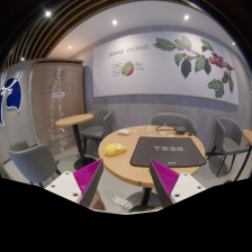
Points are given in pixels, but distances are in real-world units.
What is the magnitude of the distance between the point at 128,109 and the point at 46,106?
1.572 meters

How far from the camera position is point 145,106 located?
1615 millimetres

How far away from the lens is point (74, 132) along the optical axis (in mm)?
1265

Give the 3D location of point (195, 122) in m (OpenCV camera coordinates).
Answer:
(1.125, -0.058, 1.317)

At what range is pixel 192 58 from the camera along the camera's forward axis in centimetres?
94.1

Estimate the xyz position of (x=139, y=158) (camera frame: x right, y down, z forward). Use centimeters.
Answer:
(4.9, 12.4, 36.1)

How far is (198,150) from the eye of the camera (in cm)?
35.0

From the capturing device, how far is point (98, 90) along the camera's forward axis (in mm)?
1911

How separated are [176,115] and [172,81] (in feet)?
1.720

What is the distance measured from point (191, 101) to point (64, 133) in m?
2.474

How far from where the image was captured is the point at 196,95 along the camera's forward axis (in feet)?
3.805

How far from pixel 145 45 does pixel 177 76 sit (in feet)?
2.434

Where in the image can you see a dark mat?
[169,151]

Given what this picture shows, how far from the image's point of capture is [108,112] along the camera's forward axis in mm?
1921

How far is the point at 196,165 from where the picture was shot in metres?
0.267

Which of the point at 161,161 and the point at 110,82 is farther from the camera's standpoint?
the point at 110,82

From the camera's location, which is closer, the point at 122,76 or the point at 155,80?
the point at 155,80

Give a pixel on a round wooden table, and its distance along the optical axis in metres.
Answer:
(135, 141), 0.513 metres

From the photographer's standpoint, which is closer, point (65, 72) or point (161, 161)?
point (161, 161)
